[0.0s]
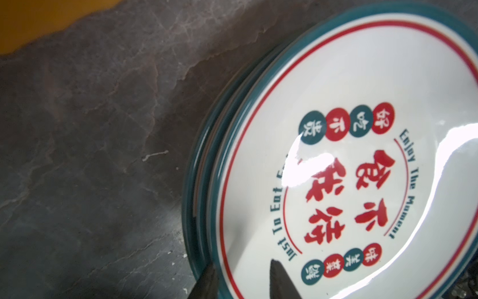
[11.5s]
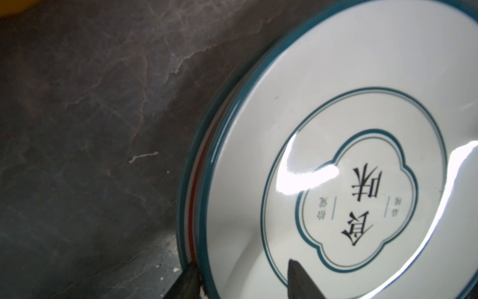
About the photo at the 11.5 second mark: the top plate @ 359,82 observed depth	97 mm.
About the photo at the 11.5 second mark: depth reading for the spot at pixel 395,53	94 mm.
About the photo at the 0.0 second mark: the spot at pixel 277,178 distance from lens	111 mm.
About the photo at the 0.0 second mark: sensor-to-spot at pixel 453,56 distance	108 mm.
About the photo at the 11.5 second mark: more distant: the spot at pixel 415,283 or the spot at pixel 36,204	The spot at pixel 415,283.
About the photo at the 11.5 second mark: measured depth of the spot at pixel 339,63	91 mm.
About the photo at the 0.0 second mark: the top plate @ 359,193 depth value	129 mm.
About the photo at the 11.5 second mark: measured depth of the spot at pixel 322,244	113 mm.
